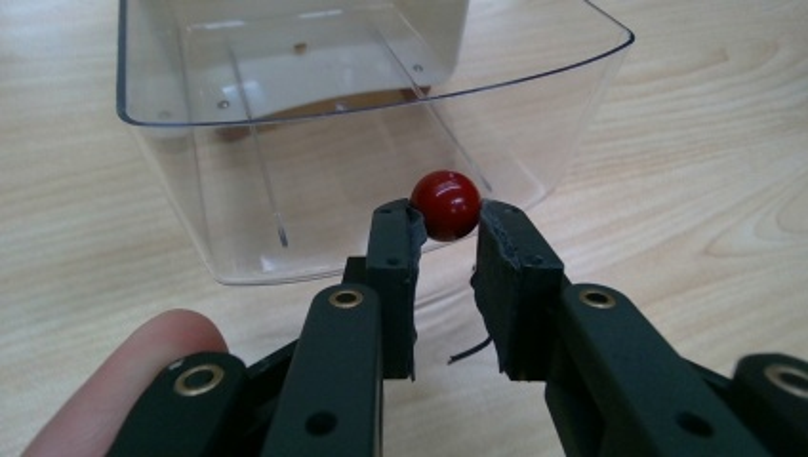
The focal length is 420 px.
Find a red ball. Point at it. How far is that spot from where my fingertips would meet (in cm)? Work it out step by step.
Where the fingertips would meet: at (441, 236), depth ≈ 11.2 cm
Red ball: at (444, 198), depth ≈ 10.6 cm
Forward = object depth - fingertip depth = 10.6 - 11.2 = -0.6 cm
Right of the fingertips ≈ 0.1 cm
Down from the fingertips ≈ -1.0 cm
Straight-line distance = √(forward² + right² + down²) = √((-0.6)² + 0.1² + (-1.0)²) = 1.2 cm
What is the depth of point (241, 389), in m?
0.06
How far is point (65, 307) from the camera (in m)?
0.14
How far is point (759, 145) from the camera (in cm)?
22.5
